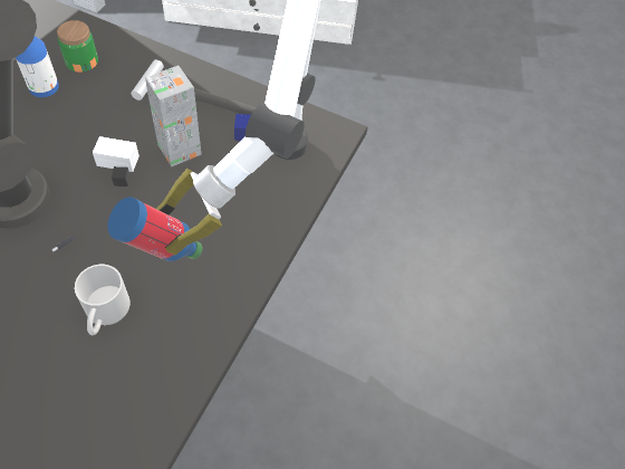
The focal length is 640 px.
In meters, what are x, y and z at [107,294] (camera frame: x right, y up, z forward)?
(-0.382, -0.111, 1.182)

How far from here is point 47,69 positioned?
4.543 feet

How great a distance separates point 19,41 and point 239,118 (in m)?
0.497

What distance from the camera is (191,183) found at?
102.3 cm

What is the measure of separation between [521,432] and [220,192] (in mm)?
1328

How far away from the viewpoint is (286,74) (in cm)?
94.4

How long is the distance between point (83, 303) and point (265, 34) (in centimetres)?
186.4

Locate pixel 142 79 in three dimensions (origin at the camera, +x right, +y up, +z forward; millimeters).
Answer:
(-389, 353, 1447)

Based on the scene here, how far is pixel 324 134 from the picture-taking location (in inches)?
56.45

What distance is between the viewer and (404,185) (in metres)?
2.303

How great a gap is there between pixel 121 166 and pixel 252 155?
0.476m

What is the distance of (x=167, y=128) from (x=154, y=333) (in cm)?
40.1

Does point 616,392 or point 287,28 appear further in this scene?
point 616,392

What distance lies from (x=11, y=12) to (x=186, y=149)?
45.5cm

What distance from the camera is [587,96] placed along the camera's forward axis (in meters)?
2.615

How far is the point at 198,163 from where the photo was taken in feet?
4.476

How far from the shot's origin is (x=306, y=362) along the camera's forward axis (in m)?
1.921

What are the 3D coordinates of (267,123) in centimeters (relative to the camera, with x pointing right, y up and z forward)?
(-6.6, 16.2, 92.7)

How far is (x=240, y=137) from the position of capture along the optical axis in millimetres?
1398
